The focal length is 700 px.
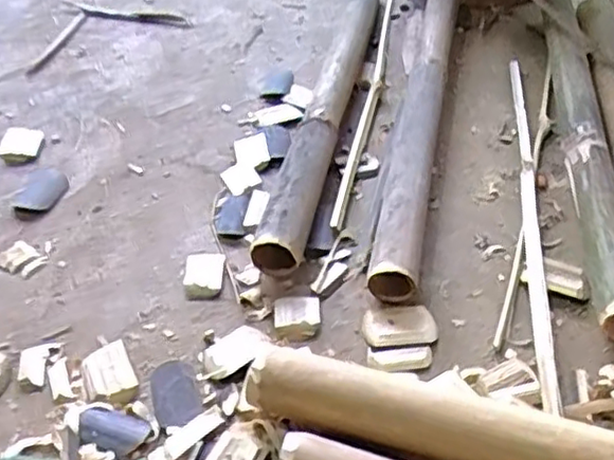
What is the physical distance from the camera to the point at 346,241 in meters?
0.740

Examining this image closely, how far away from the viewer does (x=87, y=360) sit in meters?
0.635

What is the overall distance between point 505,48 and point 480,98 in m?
0.140

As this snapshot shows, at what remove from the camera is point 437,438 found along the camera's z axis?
526 millimetres

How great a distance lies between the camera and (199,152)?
2.800 feet

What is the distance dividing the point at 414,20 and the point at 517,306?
0.555 meters

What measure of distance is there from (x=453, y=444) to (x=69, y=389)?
0.334 meters

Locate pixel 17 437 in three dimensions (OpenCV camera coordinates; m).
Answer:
(-0.241, 0.173, 0.583)

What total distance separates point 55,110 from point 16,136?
7.1cm

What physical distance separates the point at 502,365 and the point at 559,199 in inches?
9.95

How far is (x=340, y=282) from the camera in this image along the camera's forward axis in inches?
27.72

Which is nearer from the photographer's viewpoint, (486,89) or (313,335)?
(313,335)

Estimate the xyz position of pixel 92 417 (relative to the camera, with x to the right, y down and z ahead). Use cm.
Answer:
(-18.1, 15.8, 59.1)

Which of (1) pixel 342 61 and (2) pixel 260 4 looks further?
(2) pixel 260 4

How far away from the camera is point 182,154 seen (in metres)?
0.854

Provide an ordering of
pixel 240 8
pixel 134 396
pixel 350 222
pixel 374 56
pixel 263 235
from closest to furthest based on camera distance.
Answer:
1. pixel 134 396
2. pixel 263 235
3. pixel 350 222
4. pixel 374 56
5. pixel 240 8

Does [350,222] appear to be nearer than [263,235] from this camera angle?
No

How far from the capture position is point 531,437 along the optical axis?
0.500 metres

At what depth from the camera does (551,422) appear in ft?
1.675

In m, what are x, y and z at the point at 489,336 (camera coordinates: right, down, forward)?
(0.173, 0.101, 0.655)

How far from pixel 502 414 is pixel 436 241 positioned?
0.251 meters

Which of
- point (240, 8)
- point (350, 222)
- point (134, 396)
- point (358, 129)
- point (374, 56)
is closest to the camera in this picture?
point (134, 396)

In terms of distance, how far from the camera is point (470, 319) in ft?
2.202
